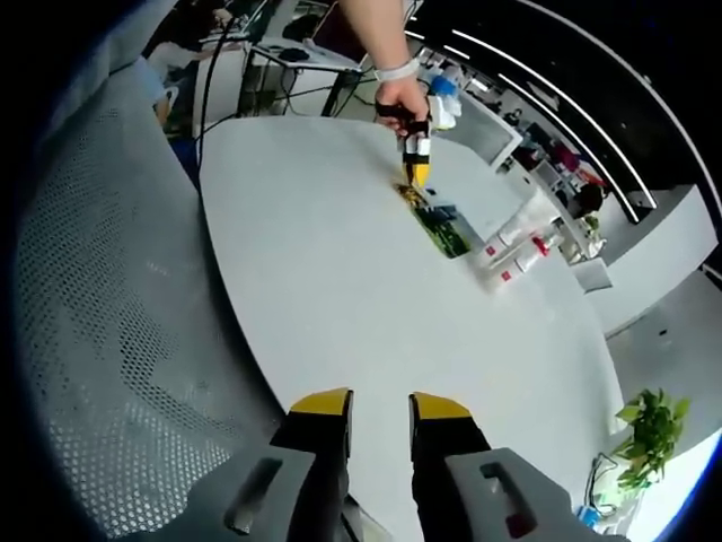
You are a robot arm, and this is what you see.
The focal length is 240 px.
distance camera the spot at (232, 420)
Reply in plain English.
I'd say 0.153 metres.
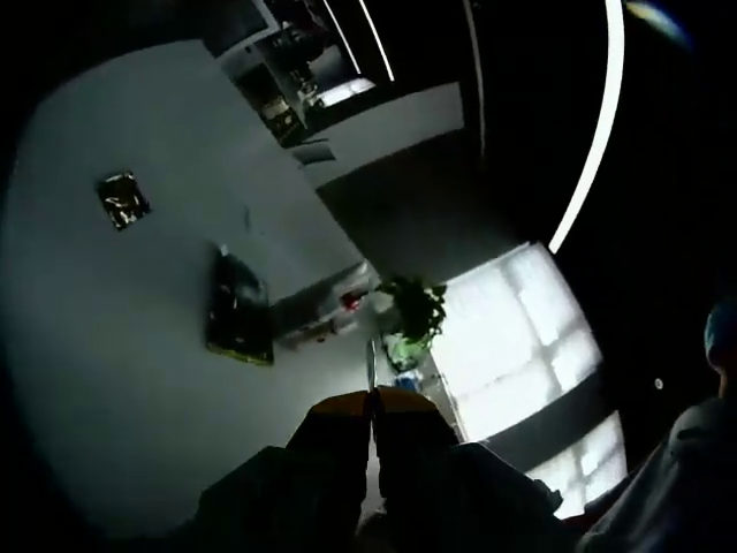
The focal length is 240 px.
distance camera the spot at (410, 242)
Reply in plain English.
I'd say 2.958 metres.
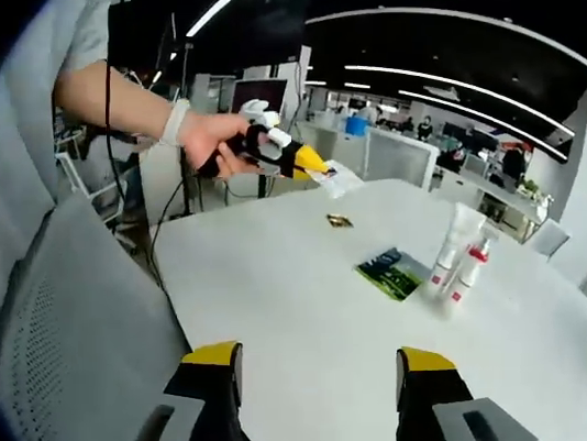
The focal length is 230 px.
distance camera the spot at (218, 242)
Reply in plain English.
I'd say 0.470 metres.
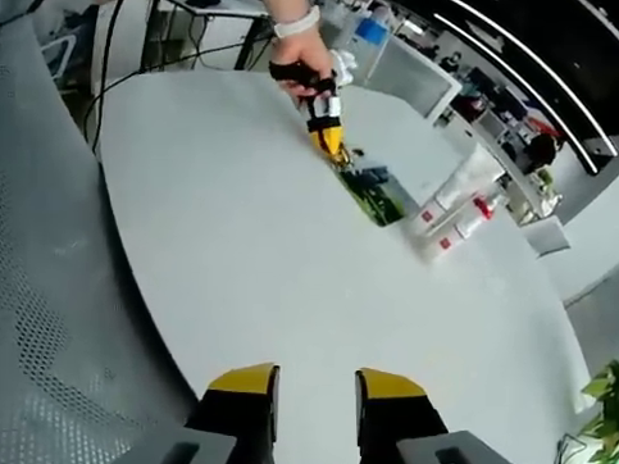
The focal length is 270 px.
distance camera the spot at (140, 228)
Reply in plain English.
I'd say 0.231 metres.
